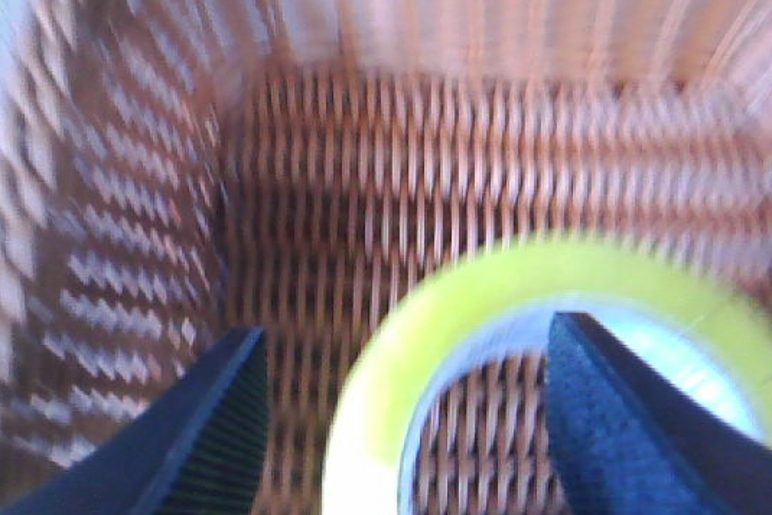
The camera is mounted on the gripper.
The tape at (487, 307), relative to the gripper: left side or right side? Tell me briefly.
=> Confirmed: right.
how far in front of the tool tip is the tape at (487, 307), along the approach
Tell me briefly.
=> Around 53 millimeters forward.
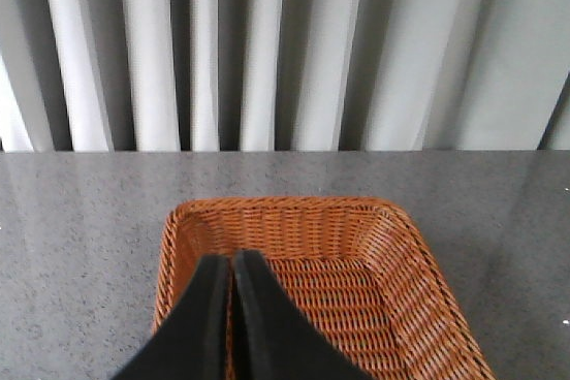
The brown wicker basket at (351, 259), relative to the gripper: left side or right side? Tell me briefly.
=> Confirmed: right.
how far in front of the tool tip is the brown wicker basket at (351, 259), along the approach
Tell me briefly.
=> Around 359 millimeters forward.
